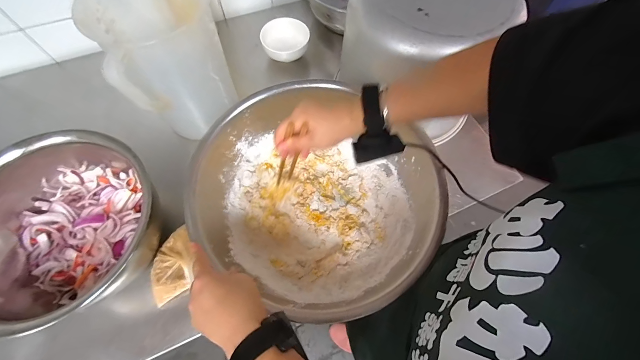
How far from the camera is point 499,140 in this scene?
29.7 cm

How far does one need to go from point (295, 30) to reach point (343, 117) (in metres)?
0.488

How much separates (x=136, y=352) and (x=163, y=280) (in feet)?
0.501

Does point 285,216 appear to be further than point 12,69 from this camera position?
No

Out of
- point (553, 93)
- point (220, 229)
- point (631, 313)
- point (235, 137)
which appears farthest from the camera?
point (235, 137)

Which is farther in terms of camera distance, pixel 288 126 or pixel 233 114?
pixel 233 114

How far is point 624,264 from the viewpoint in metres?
0.156

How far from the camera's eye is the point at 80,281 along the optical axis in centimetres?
44.8

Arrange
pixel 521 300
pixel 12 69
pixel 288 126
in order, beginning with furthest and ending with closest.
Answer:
pixel 12 69
pixel 288 126
pixel 521 300

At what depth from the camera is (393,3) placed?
1.414 feet

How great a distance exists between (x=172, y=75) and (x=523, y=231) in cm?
52.7

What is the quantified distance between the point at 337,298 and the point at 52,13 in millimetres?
873

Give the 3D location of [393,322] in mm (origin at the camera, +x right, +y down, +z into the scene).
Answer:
(109, 212, 400)

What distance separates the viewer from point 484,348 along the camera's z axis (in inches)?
7.31

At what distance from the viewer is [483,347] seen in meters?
0.187

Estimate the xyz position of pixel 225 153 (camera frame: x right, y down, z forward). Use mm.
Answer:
(-176, -49, 501)

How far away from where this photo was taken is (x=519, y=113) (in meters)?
0.262

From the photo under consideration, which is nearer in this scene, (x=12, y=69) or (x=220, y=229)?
(x=220, y=229)

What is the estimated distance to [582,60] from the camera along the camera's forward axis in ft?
0.704

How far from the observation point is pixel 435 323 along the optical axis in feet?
0.801

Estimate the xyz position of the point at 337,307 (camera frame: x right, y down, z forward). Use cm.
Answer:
(2.4, 17.4, 36.6)

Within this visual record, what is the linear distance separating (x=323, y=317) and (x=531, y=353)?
0.778 feet

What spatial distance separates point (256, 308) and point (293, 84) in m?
0.388
